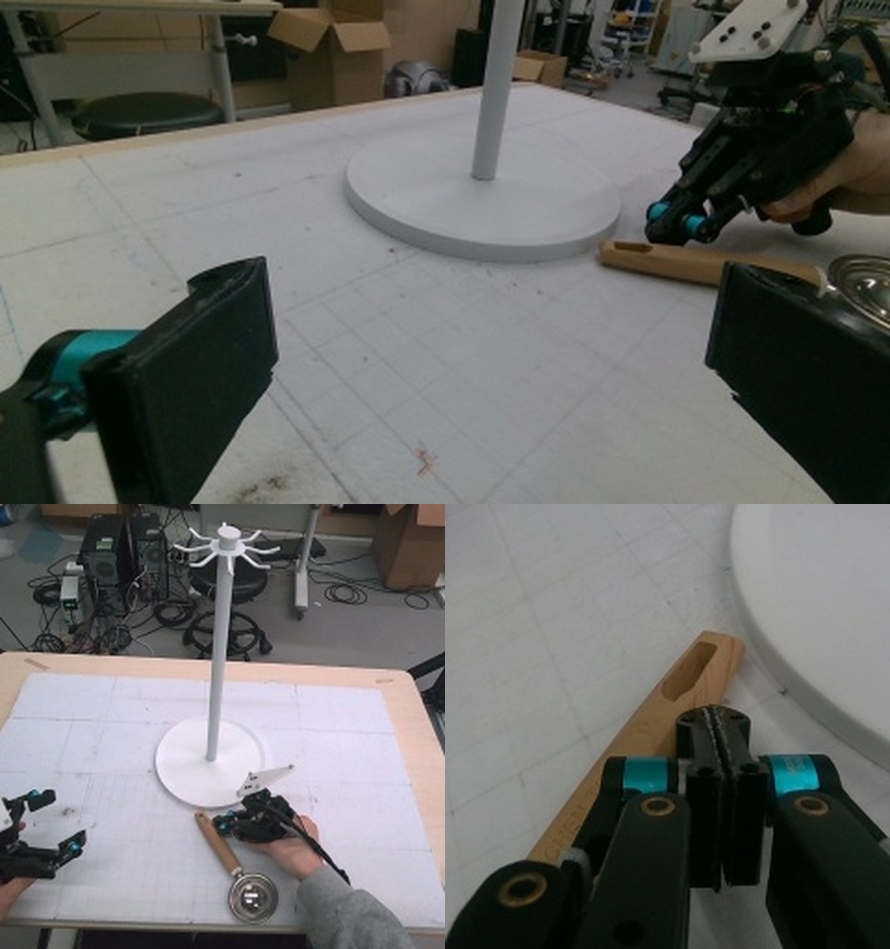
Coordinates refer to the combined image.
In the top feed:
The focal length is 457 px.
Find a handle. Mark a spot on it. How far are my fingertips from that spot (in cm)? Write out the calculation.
Where the fingertips would meet: pixel (484, 282), depth: about 11.4 cm
Handle: pixel (683, 261), depth: about 27.3 cm
Ahead = object depth - fingertip depth = 27.3 - 11.4 = 15.9 cm
Right of the fingertips: about 13.3 cm
Down from the fingertips: about -0.2 cm
Straight-line distance = sqrt(ahead^2 + right^2 + down^2) = sqrt(15.9^2 + 13.3^2 + (-0.2)^2) = 20.7 cm
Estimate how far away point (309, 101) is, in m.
2.261
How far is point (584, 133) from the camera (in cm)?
54.8
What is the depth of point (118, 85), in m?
1.661
